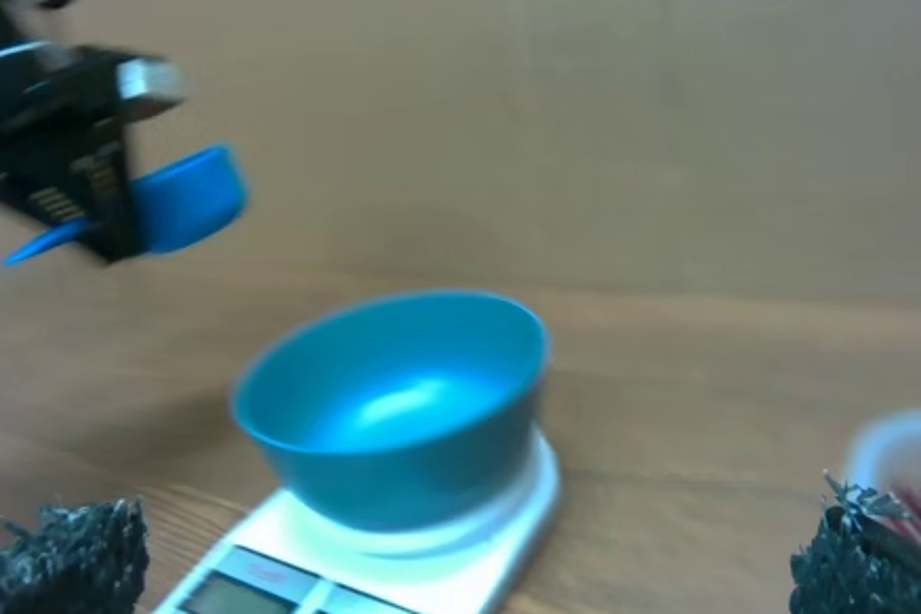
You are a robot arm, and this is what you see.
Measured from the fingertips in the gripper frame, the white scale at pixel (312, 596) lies 83 millimeters to the left, 198 millimeters down and 164 millimeters forward.
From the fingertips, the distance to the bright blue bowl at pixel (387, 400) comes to 348 millimeters.
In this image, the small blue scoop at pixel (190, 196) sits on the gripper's left.
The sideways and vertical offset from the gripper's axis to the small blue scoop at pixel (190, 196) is 178 millimeters to the left and 48 millimeters down.
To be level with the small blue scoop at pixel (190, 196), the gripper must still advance 323 millimeters.
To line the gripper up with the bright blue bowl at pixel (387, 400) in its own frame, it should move 62 millimeters to the left and 174 millimeters down.
